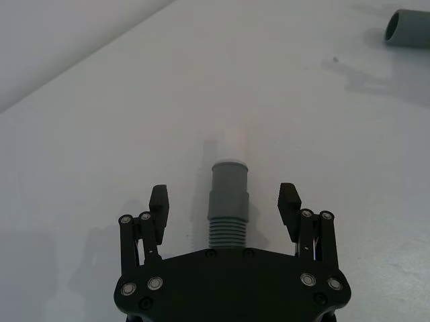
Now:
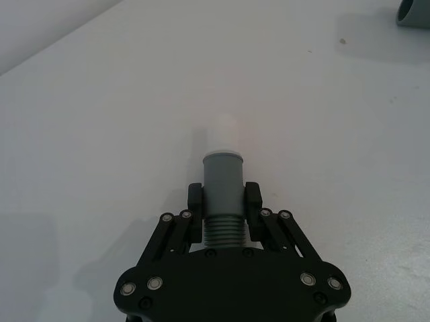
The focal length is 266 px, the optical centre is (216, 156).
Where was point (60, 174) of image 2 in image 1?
[80, 182]
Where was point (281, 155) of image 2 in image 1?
[279, 164]
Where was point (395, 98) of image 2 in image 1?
[385, 110]
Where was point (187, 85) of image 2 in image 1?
[194, 101]
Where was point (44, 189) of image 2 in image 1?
[66, 196]
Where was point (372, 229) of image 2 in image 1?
[364, 230]
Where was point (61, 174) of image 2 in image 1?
[81, 182]
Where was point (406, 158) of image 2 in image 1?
[396, 165]
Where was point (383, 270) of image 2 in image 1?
[375, 267]
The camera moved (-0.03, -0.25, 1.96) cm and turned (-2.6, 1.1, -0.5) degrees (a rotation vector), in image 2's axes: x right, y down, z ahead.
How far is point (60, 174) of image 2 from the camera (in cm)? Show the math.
In image 1: (80, 182)
Lens distortion: small
With the camera's turn undone = (80, 182) rotated by (2.6, -1.1, 0.5) degrees = (74, 169)
Parallax in x = 74 - 60 = 14 px
Pixels from centre = 74 - 216 = -142 px
Depth = (focal length * move right - pixels from centre * move ahead) / parallax = (266 * (-0.03) - (-142) * 1.96) / 14 = (-7.98 - (-278.32)) / 14 = 270.34 / 14 = 19.3 cm
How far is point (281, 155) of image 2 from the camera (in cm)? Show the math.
In image 1: (279, 164)
Lens distortion: small
With the camera's turn undone = (279, 164) rotated by (2.6, -1.1, 0.5) degrees = (274, 152)
Parallax in x = 274 - 281 = -7 px, too small to triangulate
Estimated depth ≈ 17.7 cm
